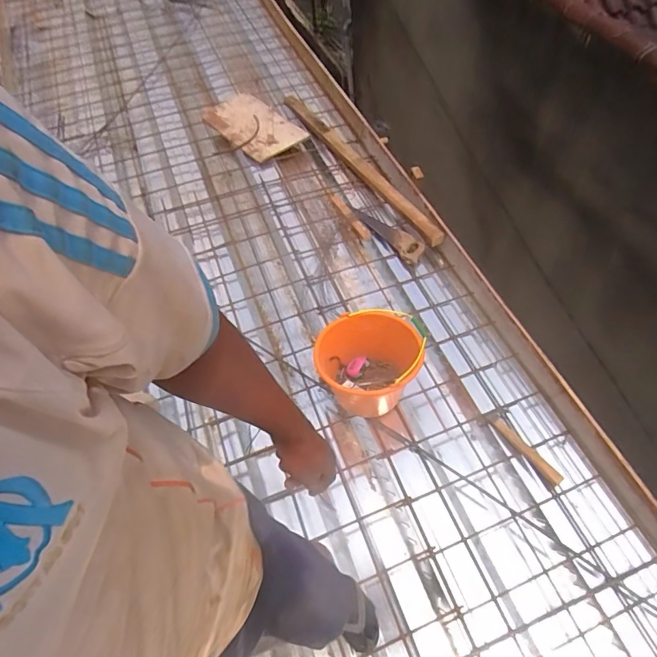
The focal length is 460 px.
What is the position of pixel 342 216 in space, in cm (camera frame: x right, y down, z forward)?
(7.6, -47.5, 198.3)

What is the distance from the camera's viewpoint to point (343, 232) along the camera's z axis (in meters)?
1.959

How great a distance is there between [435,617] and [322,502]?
42.7cm

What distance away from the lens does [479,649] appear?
1.021 metres

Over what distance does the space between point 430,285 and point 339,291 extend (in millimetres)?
371

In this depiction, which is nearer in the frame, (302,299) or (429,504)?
(429,504)

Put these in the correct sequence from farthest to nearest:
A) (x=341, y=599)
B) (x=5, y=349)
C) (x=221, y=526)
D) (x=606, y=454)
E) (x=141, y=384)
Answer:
(x=606, y=454) → (x=341, y=599) → (x=221, y=526) → (x=141, y=384) → (x=5, y=349)

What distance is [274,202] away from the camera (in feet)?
6.820

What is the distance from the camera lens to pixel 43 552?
18.4 centimetres

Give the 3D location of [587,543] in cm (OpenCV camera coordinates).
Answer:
(69.1, 57.0, 111.5)

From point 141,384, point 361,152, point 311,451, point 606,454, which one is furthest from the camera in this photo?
point 361,152

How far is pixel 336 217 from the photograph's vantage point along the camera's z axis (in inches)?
78.72

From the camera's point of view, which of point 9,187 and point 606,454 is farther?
point 606,454

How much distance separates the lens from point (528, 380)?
1432mm

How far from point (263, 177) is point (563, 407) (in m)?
1.608

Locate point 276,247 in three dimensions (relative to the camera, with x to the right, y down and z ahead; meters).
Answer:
(-0.196, -0.326, 1.917)

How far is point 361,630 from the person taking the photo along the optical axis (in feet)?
3.509

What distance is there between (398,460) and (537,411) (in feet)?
1.594

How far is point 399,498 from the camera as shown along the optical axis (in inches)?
50.90

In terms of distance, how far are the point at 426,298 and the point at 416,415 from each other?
1.474 feet

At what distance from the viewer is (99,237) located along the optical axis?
0.232 metres

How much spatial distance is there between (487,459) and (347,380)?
495 millimetres

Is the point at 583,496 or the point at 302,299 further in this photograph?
the point at 302,299
